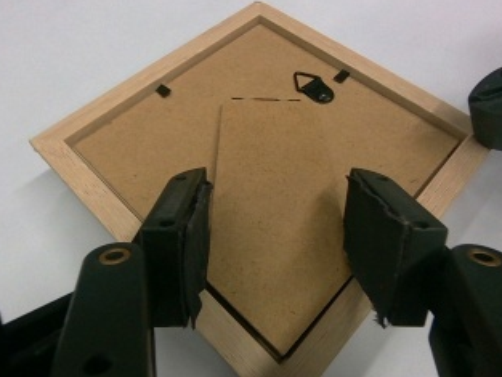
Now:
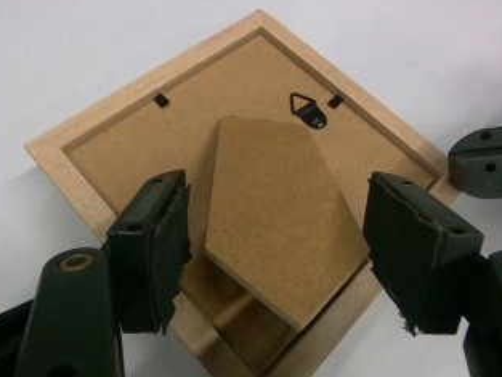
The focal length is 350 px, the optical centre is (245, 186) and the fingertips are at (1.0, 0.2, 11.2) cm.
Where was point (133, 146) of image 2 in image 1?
[137, 135]
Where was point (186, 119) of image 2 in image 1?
[189, 106]
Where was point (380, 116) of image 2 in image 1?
[391, 84]
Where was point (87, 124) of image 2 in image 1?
[90, 116]
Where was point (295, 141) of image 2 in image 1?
[301, 120]
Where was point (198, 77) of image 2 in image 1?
[198, 67]
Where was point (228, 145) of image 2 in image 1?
[231, 128]
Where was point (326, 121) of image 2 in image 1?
[333, 95]
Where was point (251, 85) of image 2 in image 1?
[252, 69]
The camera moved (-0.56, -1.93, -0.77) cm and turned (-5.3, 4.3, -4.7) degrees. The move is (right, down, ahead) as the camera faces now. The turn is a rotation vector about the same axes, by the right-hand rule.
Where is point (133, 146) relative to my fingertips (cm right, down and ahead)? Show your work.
Match in image 1: (137, 135)
Lens distortion: small
Without the rotation = (137, 135) rotated by (5.3, -4.3, 4.7) degrees = (111, 89)
Disparity in y = 89 − 146 = -57 px
Pixels from centre = 89 − 186 = -97 px
Depth = (focal length × move down − pixels from centre × move ahead) / disparity = (350 × (-1.93) − (-97) × (-0.77)) / (-57) = (-675.5 − 74.69) / (-57) = -750.19 / (-57) = 13.2 cm
Right of the camera = (x − centre x) × depth / focal length = (133 − 245) × 13.2 / 350 = -4.2 cm
Down from the camera = (y − centre y) × depth / focal length = (146 − 186) × 13.2 / 350 = -1.5 cm
From the fingertips = (right, down, depth) − fingertips = (-4.2, -1.5, 13.2) − (1.0, 0.2, 11.2) = (-5.2, -1.7, 2.0) cm
Between the fingers? no
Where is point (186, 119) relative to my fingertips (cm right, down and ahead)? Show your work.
Match in image 1: (189, 106)
Lens distortion: small
Without the rotation = (189, 106) rotated by (5.3, -4.3, 4.7) degrees = (168, 64)
Disparity in y = 64 − 119 = -55 px
Pixels from centre = 64 − 186 = -122 px
Depth = (focal length × move down − pixels from centre × move ahead) / disparity = (350 × (-1.93) − (-122) × (-0.77)) / (-55) = (-675.5 − 93.94) / (-55) = -769.44 / (-55) = 14.0 cm
Right of the camera = (x − centre x) × depth / focal length = (186 − 245) × 14.0 / 350 = -2.4 cm
Down from the camera = (y − centre y) × depth / focal length = (119 − 186) × 14.0 / 350 = -2.7 cm
From the fingertips = (right, down, depth) − fingertips = (-2.4, -2.7, 14.0) − (1.0, 0.2, 11.2) = (-3.4, -2.9, 2.8) cm
Between the fingers? no
